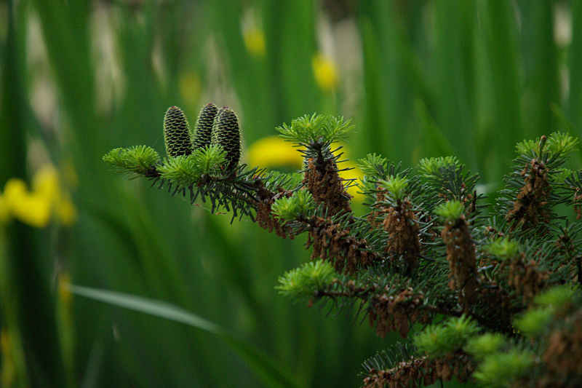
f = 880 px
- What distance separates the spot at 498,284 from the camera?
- About 61.9 centimeters.
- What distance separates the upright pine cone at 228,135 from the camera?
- About 65.6 centimeters.
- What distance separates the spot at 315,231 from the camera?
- About 62.1 centimeters.
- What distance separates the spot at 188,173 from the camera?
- About 62.6 centimeters.
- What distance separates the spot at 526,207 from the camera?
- About 64.4 centimeters.
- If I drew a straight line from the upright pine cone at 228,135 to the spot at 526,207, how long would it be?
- About 22.7 centimeters.
